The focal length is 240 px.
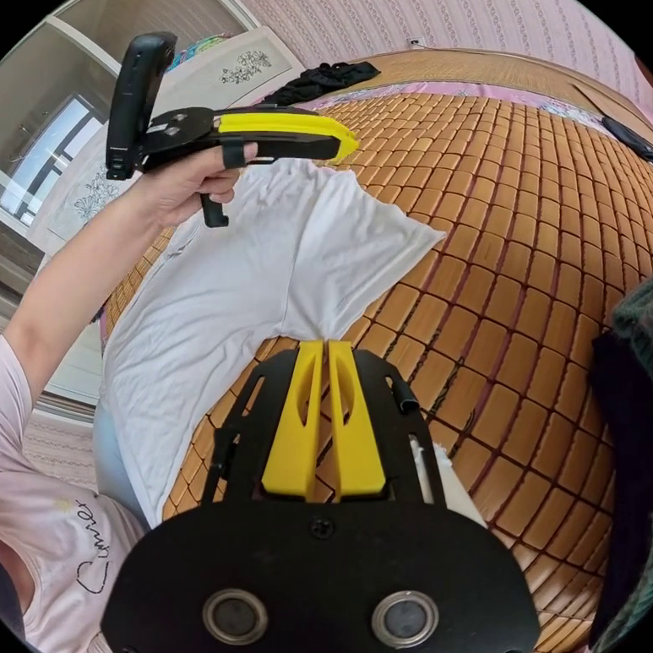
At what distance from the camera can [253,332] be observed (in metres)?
0.231

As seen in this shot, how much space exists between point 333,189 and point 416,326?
21.1cm

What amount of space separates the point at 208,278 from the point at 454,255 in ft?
1.010

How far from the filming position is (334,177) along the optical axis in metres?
0.285

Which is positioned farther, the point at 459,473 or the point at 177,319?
the point at 177,319

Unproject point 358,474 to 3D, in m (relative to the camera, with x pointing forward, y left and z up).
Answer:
(0.058, -0.009, -0.041)

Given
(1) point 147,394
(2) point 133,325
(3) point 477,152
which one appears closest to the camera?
(3) point 477,152

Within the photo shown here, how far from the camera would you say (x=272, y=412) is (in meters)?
0.076

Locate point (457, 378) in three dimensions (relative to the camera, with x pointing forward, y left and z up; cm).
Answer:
(13.8, -8.5, -3.2)

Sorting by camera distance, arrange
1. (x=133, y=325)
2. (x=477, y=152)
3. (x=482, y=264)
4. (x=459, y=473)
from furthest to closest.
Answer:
1. (x=133, y=325)
2. (x=477, y=152)
3. (x=482, y=264)
4. (x=459, y=473)

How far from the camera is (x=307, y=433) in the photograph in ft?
0.230

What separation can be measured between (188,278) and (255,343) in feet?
0.712

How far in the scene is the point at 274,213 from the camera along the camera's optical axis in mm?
309

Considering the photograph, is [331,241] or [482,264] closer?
[482,264]

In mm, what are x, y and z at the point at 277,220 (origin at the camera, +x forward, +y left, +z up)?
(297, 65, 143)

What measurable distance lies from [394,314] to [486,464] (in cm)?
12.1

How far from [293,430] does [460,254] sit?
0.595 ft

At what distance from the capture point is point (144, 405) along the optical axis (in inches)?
10.75

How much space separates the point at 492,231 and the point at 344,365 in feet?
0.590

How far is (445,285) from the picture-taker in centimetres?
16.7

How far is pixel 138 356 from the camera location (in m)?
0.330

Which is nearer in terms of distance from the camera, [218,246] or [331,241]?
[331,241]

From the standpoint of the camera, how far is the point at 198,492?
0.182 m
